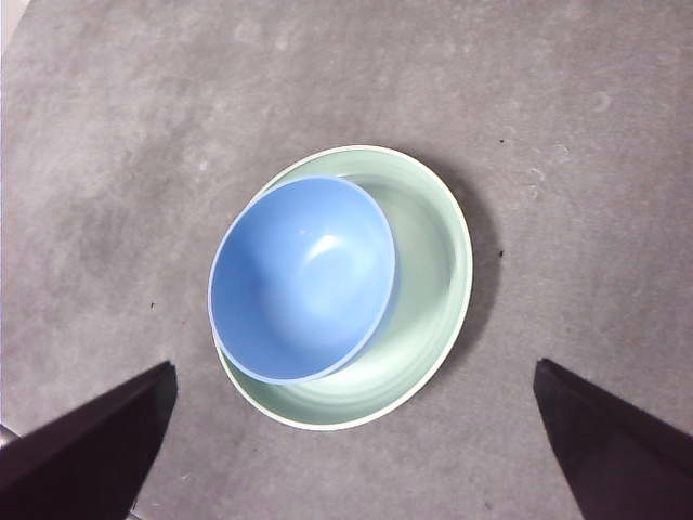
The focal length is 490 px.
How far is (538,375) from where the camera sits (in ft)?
0.398

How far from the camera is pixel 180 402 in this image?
385 mm

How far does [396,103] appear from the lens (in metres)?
0.388

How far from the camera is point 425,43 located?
15.49 inches

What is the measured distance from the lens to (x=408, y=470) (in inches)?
11.74

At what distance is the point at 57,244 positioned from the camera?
0.517 m

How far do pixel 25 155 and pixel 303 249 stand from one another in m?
0.453

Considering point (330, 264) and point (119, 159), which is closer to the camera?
point (330, 264)

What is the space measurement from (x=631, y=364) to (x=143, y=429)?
9.97 inches

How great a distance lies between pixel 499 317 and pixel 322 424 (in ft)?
0.426

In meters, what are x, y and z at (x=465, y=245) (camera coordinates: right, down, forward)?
(0.067, -0.008, 0.299)

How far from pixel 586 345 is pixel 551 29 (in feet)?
0.735

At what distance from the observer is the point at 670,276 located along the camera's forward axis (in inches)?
10.67

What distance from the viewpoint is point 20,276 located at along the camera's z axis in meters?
0.528

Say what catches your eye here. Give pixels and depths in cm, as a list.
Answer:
- bowl [304,276]: 36.3 cm

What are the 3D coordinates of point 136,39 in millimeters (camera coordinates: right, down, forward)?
(-255, -256, 574)

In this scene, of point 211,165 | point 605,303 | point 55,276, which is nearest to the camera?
point 605,303
